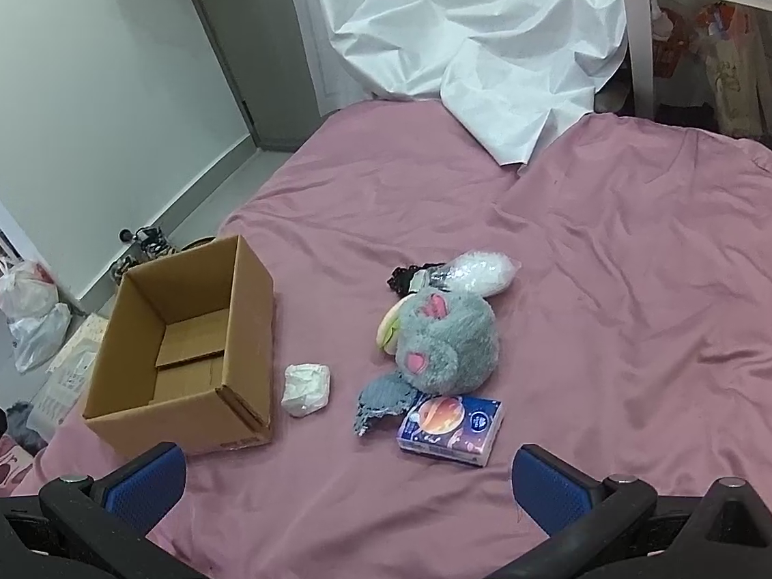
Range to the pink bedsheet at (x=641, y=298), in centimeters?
Estimated at 41.7 centimeters.
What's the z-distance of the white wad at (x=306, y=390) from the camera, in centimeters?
The camera is 45.9 centimeters from the white wad at (x=306, y=390).
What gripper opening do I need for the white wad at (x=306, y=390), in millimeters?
Around 44 millimeters, I'd say.
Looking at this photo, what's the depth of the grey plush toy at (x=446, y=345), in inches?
Around 15.1 inches.
